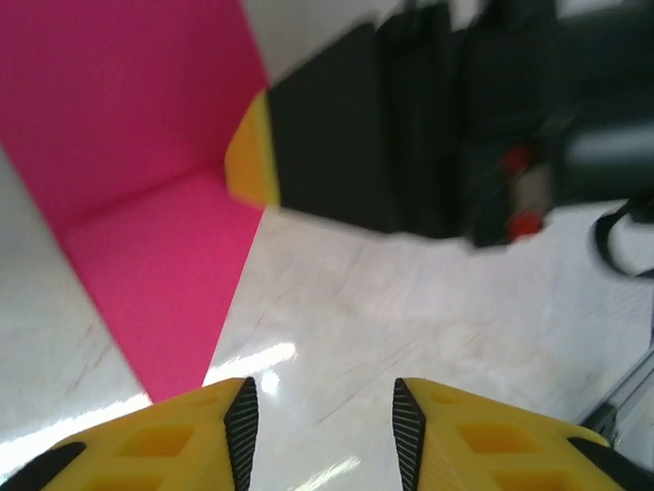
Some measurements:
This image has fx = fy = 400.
Prompt: How far is the surface at [207, 475] from me, looking through this camera, in centimeters? A rough figure will do. Write numbers in words.
Response: Six centimetres.

Prompt: How far is the surface at [231, 178] from where the picture was taken, in centimeters? A rough figure will do. Write numbers in words.
Response: Fourteen centimetres.

Prompt: Along the viewing direction, how far away is the surface at [476, 475], in centimeters? A rough figure will do. Write numbers in words.
Response: Six centimetres.

Prompt: What's the distance to the surface at [206, 304] from the camera position, in centimeters? A rough figure will do. Write numbers in words.
Response: Sixteen centimetres.

Prompt: Which one's nearer, the surface at [522, 50] or the surface at [167, 90]?
Response: The surface at [522, 50].

Prompt: Roughly how far is the surface at [206, 304] from the surface at [522, 50] in the actual scene, in centimeters? A rough figure will do. Write numbers in words.
Response: Thirteen centimetres.

Prompt: please estimate depth for the surface at [268, 281]
Use centimeters. A rough figure will do. Write numbers in words.
Response: Seventeen centimetres.

Prompt: Let me check the distance from the surface at [207, 475] to the surface at [231, 178]. Use centimeters. A rough figure will do. Write numbers in words.
Response: Ten centimetres.

